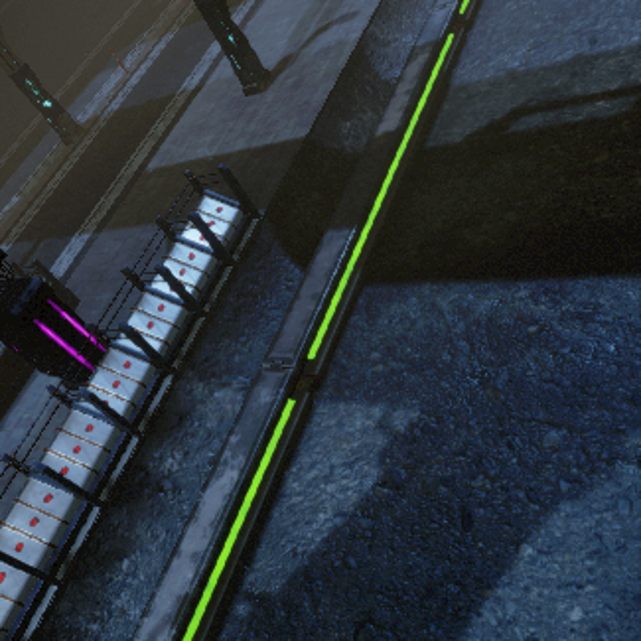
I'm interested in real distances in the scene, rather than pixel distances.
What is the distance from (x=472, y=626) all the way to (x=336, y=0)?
1581 centimetres

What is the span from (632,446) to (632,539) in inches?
44.4

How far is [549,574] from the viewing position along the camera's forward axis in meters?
6.89

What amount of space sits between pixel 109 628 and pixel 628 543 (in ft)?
22.3

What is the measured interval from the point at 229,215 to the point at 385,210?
293cm

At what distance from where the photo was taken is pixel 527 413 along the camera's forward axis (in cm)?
830

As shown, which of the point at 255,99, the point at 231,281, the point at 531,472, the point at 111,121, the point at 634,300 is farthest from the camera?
the point at 111,121

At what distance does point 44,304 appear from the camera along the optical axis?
9669 mm

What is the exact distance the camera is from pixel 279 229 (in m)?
12.4

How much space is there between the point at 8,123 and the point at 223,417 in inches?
731

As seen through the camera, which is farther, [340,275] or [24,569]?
[340,275]

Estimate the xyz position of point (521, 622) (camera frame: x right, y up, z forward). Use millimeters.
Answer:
(2166, -3273, 6696)

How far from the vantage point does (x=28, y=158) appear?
2129 cm

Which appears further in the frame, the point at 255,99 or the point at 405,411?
the point at 255,99

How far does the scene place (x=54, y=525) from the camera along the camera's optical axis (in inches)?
345

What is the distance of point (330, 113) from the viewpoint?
14.1m

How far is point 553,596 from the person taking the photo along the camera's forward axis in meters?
6.73

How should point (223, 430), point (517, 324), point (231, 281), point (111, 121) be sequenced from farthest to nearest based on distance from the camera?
1. point (111, 121)
2. point (231, 281)
3. point (223, 430)
4. point (517, 324)

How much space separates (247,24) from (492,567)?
17387 mm

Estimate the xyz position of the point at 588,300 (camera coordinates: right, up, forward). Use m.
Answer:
(3.73, 0.24, 9.02)

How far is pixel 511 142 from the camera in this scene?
12031 millimetres

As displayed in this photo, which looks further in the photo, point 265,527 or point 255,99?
point 255,99

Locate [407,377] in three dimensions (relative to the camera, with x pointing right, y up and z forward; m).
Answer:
(1.30, -0.89, 9.55)
